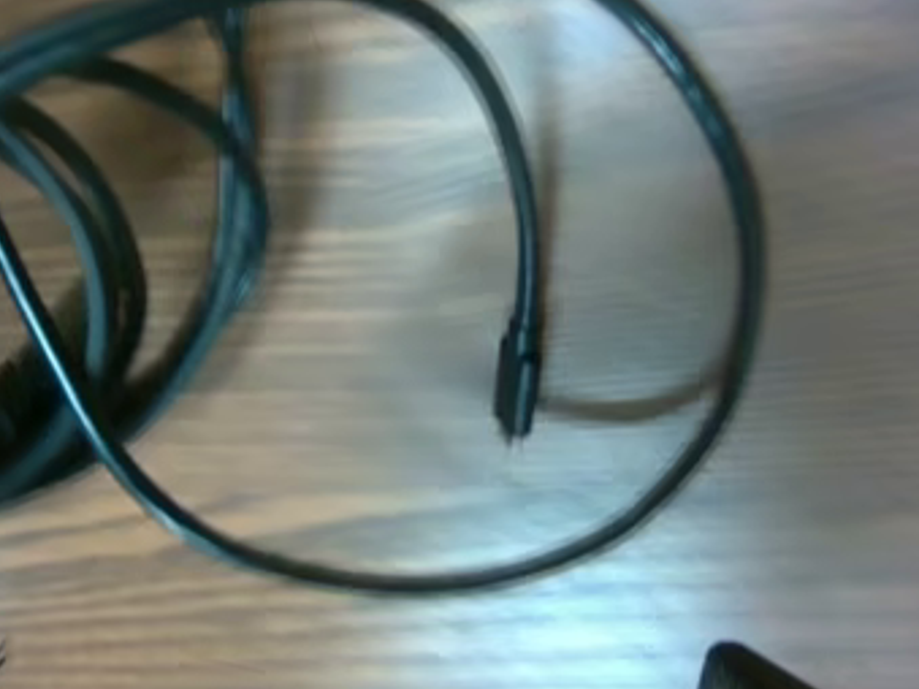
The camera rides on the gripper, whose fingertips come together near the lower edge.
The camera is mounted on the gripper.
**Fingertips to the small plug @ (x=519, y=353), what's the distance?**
0.128 m

